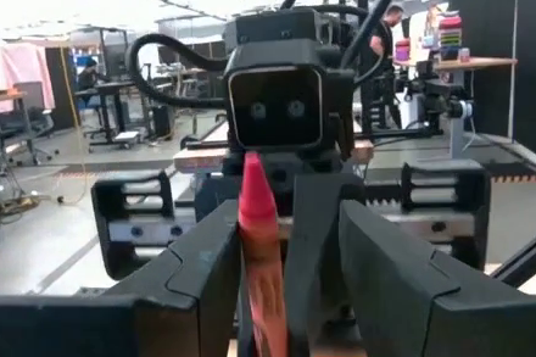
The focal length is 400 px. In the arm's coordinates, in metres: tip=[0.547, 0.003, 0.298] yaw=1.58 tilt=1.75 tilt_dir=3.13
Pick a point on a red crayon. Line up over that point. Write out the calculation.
Red crayon: at (260, 234)
Where the gripper would land: (302, 314)
Error right in the image ≈ -0.009 m
Error up in the image ≈ -0.023 m (measured in the arm's xy plane; from this camera angle, the point appears above the landing spot)
Image right, in the arm's axes = (cos(yaw), sin(yaw)) = (cos(1.58), sin(1.58)) = (-0.009, 1.000)
Image up, in the arm's axes = (-sin(yaw), cos(yaw)) = (-1.000, -0.009)
Move = error right · image right + error up · image up = -0.009 · (-0.009, 1.000) + (-0.023) · (-1.000, -0.009) = (0.023, -0.009) m
Target = tip + move = (0.547, 0.003) + (0.023, -0.009) = (0.570, -0.006) m
Length of the move = √(0.023² + (-0.009)²) = 0.025 m
Lined up to begin with (within 0.02 m)? 0.025 ≥ 0.02, so no
